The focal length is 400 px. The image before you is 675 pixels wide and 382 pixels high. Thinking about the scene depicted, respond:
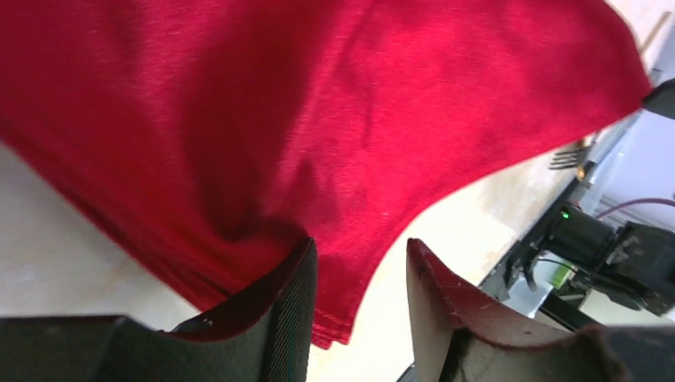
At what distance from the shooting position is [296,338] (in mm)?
95

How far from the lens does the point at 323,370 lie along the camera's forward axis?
0.743 ft

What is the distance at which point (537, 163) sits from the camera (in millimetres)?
336

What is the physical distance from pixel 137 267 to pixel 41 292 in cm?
2.0

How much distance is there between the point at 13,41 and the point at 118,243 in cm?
4.6

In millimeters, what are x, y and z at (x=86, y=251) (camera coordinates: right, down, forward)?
(-57, 14, 94)

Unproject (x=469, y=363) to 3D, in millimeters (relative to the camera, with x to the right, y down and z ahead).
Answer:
(20, 26, 60)

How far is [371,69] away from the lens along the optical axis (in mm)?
133

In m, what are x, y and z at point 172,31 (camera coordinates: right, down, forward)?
(-0.034, -0.033, 0.085)

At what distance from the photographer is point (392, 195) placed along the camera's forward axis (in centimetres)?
17.4

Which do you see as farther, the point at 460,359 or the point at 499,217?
the point at 499,217

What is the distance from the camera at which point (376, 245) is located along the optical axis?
0.181 m

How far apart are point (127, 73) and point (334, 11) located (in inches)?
2.15

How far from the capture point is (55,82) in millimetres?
76

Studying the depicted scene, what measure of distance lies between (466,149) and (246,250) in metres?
0.114

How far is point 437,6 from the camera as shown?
0.135 metres

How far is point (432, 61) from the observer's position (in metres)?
0.148

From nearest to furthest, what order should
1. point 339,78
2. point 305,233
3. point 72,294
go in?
1. point 72,294
2. point 339,78
3. point 305,233

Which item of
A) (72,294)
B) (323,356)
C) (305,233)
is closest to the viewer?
(72,294)

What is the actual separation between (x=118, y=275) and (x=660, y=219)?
0.854 metres

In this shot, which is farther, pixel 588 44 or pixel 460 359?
pixel 588 44

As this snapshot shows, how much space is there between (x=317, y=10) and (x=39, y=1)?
0.059m

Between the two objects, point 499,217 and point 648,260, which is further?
point 648,260
